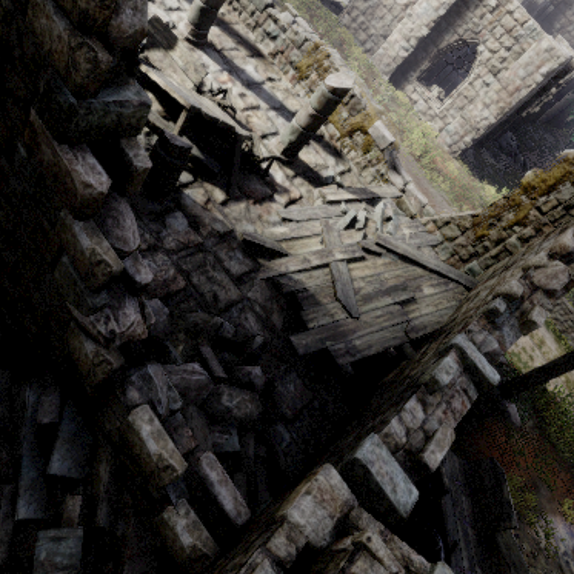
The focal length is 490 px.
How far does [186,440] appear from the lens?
15.9 feet

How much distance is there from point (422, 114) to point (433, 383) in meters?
20.2

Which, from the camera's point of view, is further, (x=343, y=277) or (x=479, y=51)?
(x=479, y=51)

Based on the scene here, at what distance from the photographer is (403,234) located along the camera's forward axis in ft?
35.8

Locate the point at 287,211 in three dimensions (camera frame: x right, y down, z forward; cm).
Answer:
(0, -156, 1008)

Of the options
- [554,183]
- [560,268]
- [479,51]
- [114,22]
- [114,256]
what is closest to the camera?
[114,22]

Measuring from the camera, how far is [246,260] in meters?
8.76

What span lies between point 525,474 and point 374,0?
825 inches

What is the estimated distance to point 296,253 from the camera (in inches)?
372

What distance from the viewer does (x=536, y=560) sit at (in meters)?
10.7

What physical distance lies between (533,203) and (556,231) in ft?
3.97

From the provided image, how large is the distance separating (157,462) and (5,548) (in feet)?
4.71

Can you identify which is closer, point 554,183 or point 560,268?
point 560,268

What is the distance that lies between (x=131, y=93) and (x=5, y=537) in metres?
3.77

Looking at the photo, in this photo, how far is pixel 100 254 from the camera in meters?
3.85

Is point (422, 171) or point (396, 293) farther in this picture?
point (422, 171)

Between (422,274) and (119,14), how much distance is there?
327 inches

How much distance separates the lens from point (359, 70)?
22000 mm

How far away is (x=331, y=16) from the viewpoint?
23.8 meters

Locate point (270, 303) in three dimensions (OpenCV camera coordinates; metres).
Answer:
(-0.29, 0.28, 8.51)

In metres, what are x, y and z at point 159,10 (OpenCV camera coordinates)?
(-3.00, -6.52, 11.51)

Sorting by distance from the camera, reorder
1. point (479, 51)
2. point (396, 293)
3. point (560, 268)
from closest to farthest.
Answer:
1. point (560, 268)
2. point (396, 293)
3. point (479, 51)

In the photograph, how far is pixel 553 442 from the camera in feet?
46.4
